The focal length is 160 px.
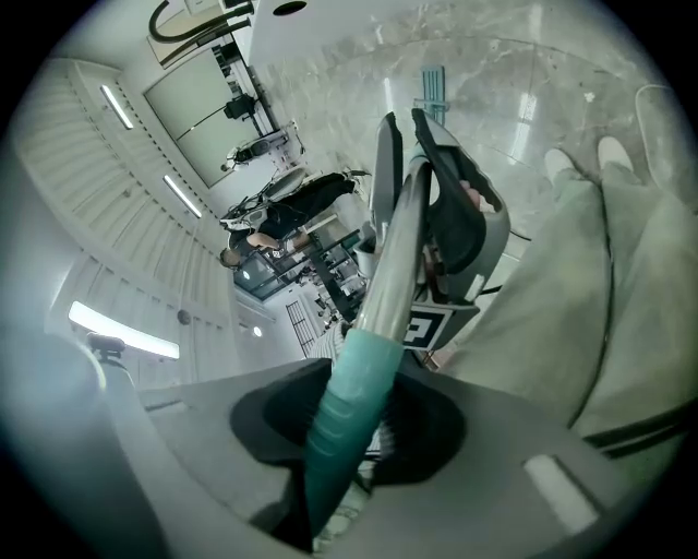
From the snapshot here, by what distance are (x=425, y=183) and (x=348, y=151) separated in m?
1.640

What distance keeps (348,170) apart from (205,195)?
456.1 centimetres

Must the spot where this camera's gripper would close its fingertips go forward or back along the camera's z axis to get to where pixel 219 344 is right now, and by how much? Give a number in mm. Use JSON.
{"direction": "forward", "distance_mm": 2034}

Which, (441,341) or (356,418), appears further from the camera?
(441,341)

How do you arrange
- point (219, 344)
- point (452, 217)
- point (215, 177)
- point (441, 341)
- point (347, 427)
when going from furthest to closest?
point (215, 177) > point (219, 344) > point (441, 341) > point (452, 217) > point (347, 427)

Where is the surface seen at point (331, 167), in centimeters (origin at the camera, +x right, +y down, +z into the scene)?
(-25.5, -144.4, 190.9)

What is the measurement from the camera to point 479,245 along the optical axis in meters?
0.078

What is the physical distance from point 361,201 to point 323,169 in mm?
1002

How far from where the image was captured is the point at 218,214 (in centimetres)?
394.2

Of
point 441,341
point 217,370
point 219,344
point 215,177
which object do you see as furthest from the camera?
point 215,177

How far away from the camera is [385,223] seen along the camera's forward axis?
137 mm

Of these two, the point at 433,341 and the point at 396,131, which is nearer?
the point at 396,131

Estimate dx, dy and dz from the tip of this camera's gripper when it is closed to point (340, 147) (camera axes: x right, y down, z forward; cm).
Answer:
(-8.9, -133.5, 126.7)

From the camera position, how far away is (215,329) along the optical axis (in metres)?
2.230

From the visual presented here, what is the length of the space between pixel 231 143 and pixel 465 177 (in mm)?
5378

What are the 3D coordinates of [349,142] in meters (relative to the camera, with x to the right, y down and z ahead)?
(-0.009, -1.173, 1.188)

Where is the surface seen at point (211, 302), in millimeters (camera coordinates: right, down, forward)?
(-2556, 454, 2475)

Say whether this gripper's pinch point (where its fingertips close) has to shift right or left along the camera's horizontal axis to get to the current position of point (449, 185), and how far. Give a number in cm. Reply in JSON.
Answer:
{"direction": "right", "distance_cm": 6.7}

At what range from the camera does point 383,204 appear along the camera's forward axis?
127mm

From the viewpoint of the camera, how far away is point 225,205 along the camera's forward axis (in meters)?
3.874

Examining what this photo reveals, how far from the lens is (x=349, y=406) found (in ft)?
0.240

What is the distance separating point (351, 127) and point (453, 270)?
1487 millimetres

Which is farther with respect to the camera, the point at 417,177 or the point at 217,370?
the point at 217,370

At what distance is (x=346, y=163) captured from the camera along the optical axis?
1.488 metres

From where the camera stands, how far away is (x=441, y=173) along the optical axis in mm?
85

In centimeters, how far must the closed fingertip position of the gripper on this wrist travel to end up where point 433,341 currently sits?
7.6

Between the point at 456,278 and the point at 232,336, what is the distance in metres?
3.316
